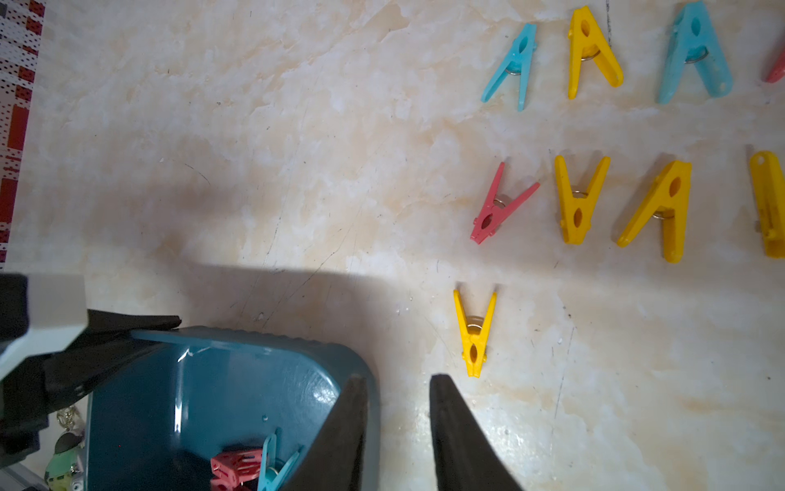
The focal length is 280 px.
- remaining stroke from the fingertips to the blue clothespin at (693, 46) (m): 0.137
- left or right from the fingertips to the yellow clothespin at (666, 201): right
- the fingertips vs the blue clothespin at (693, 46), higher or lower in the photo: lower
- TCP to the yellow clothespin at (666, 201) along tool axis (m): 0.096
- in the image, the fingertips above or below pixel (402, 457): above
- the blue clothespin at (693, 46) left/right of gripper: right
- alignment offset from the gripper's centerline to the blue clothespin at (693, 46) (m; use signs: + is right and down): [0.181, -0.113]
